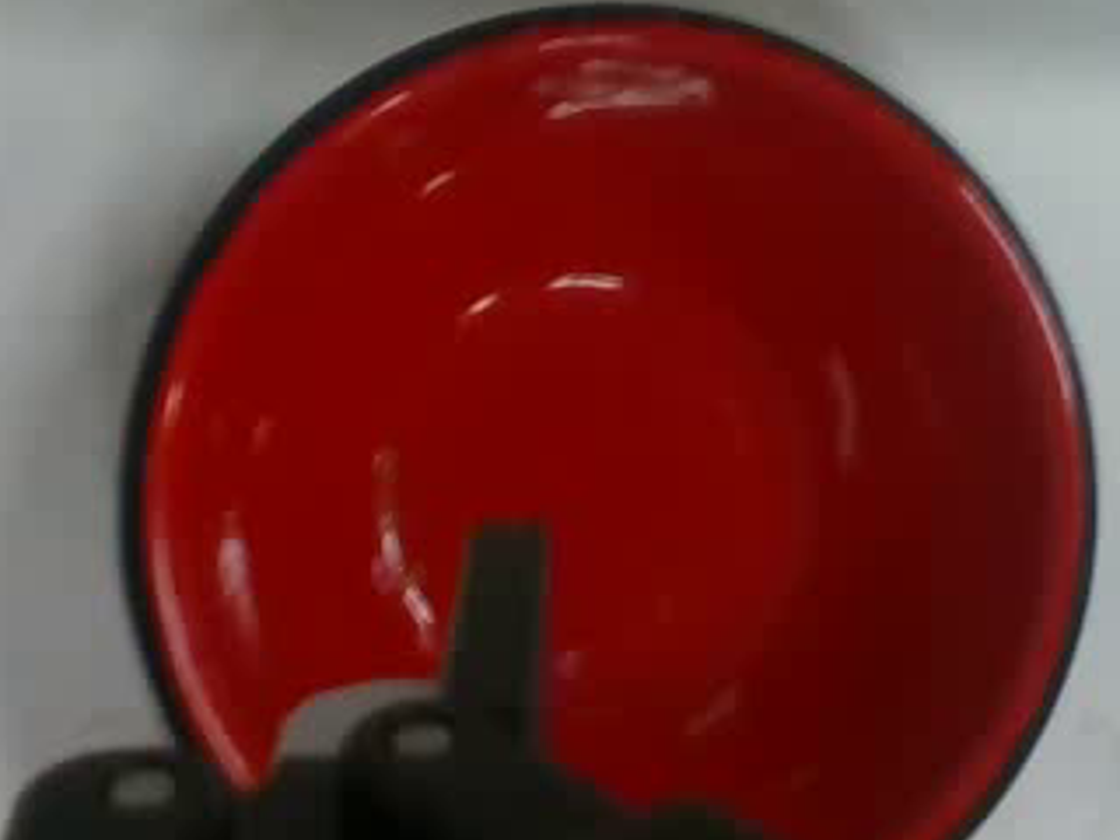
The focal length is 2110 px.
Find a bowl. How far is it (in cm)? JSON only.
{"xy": [621, 411], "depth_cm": 39.2}
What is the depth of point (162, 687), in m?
0.331
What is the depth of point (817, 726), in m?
0.381
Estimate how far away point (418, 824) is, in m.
0.119
